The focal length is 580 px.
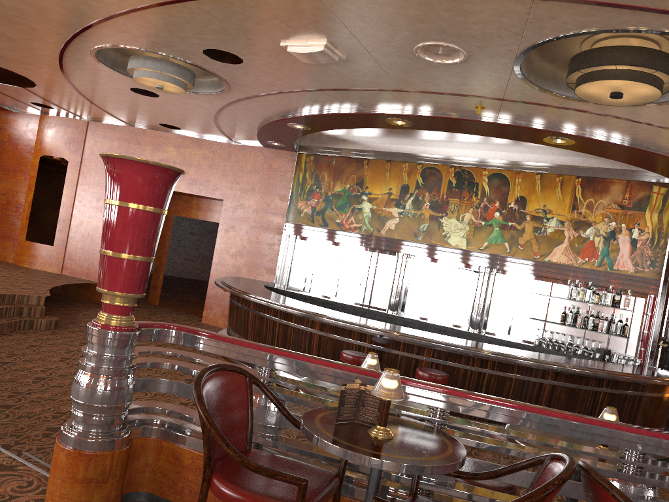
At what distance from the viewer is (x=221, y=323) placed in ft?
36.6

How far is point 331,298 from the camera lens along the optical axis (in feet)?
34.7

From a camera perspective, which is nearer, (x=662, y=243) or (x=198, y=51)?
(x=198, y=51)

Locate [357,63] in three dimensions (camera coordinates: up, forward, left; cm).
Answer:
(187, 555, -22)

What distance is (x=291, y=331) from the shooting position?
7349mm

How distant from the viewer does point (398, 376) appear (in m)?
2.19

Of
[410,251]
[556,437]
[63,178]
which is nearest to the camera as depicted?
[556,437]

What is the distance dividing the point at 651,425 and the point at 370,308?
4507 millimetres

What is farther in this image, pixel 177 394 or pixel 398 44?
pixel 398 44

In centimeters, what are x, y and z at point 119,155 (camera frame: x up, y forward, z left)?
(45, 251, 93)

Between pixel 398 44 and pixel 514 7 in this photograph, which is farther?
pixel 398 44

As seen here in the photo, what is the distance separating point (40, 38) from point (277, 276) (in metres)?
5.69

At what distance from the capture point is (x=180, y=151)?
11.4 metres

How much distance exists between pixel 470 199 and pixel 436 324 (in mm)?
2079

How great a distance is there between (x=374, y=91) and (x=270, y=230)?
504 centimetres

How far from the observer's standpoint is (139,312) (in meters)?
11.2

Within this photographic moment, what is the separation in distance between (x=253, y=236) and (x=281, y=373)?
4073mm

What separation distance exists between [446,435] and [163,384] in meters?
1.45

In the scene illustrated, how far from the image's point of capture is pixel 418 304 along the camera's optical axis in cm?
978

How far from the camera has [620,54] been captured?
428 centimetres

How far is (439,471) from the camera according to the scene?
1.97m

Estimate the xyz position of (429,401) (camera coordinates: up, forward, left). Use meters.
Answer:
(-0.62, 2.54, -0.42)

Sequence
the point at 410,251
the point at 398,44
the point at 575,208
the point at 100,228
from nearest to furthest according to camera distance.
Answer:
the point at 398,44 → the point at 575,208 → the point at 410,251 → the point at 100,228
